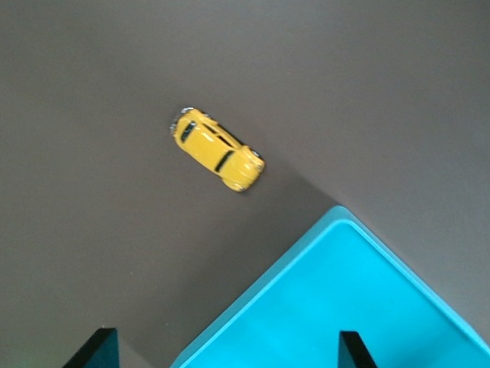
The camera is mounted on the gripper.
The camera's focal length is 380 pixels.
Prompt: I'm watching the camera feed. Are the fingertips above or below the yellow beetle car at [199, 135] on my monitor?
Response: below

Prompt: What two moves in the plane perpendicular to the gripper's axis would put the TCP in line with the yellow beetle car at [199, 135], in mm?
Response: 45 mm to the left, 102 mm up

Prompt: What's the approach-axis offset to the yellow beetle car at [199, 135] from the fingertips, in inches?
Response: 9.2 in

